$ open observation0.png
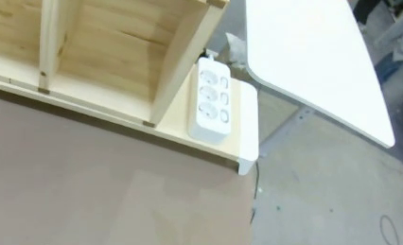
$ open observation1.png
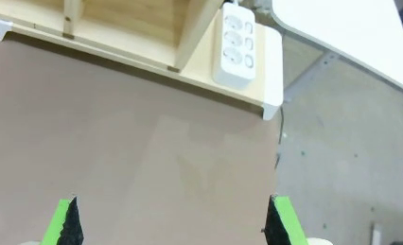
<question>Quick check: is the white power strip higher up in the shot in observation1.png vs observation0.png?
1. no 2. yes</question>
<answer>2</answer>
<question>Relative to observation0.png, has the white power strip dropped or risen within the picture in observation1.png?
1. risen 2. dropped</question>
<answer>1</answer>
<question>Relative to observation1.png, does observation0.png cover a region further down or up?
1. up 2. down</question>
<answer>1</answer>
